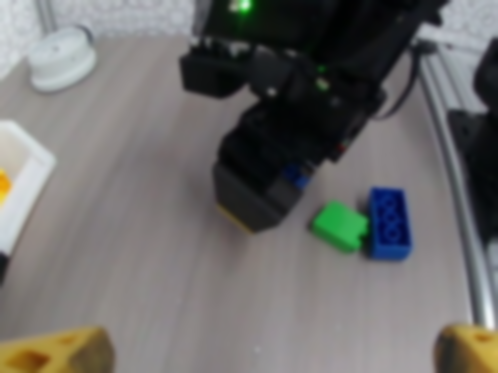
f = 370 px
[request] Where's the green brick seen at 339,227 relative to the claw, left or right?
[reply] right
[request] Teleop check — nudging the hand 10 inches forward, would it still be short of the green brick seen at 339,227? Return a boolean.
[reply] false
